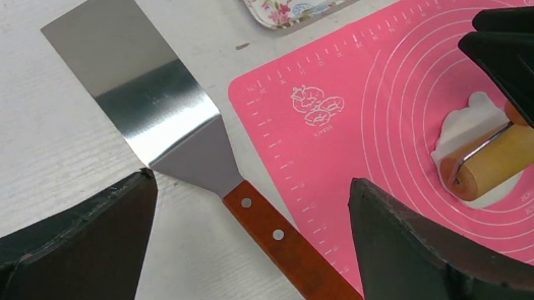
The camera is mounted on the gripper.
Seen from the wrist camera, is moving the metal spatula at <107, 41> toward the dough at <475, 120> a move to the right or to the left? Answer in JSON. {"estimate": "right"}
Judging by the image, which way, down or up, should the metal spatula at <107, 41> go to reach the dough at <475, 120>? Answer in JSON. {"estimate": "down"}
